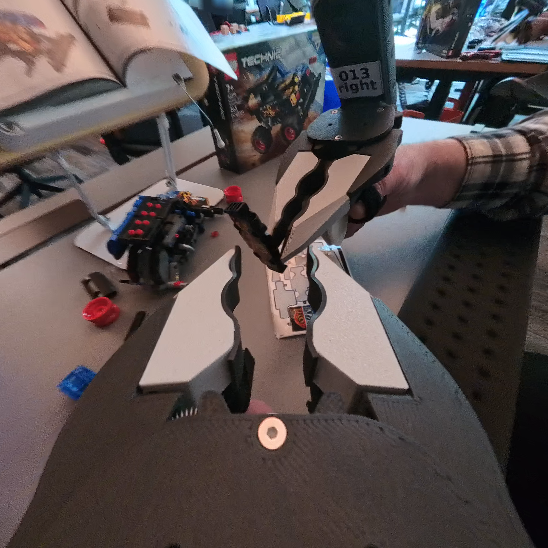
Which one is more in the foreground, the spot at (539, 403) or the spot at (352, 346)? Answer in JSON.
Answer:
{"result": "spot at (352, 346)"}
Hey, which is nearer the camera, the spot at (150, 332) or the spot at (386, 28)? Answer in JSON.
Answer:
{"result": "spot at (150, 332)"}
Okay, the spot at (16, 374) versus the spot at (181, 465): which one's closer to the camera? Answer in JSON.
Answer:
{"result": "spot at (181, 465)"}
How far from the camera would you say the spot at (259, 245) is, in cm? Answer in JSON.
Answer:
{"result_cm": 15.1}
